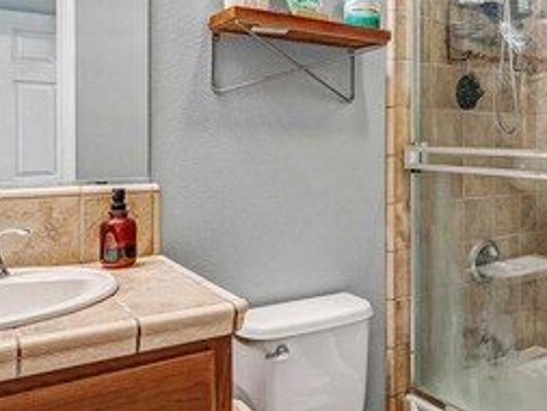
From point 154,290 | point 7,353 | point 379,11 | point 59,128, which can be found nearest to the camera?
point 7,353

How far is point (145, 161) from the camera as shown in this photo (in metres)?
1.60

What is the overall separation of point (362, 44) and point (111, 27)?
0.67 metres

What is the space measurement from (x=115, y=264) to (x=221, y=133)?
1.49 feet

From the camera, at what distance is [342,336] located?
1.73 meters

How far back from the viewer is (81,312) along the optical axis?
3.62 ft

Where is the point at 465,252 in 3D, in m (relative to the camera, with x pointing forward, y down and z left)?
(1.92, 0.14, -0.61)

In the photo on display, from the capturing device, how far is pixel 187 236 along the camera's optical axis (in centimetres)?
169

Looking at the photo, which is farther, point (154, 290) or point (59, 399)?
point (154, 290)

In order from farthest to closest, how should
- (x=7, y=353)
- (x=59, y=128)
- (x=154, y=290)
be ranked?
1. (x=59, y=128)
2. (x=154, y=290)
3. (x=7, y=353)

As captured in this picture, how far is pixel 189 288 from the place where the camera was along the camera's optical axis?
1.26 metres

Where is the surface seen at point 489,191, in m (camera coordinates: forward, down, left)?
(1.79, -0.04, -0.65)

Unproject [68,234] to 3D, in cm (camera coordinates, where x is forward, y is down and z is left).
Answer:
(150, 6, 44)

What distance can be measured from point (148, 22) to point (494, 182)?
3.43 ft

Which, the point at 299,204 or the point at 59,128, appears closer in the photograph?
the point at 59,128

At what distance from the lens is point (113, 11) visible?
1533 mm

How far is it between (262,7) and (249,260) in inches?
26.9

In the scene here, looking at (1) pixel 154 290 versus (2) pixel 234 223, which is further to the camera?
(2) pixel 234 223

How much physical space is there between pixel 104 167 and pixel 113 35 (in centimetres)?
31

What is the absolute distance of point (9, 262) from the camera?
1454 millimetres

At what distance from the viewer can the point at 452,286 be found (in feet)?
6.47

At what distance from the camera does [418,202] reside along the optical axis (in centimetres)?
202

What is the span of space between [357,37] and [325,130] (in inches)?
12.0
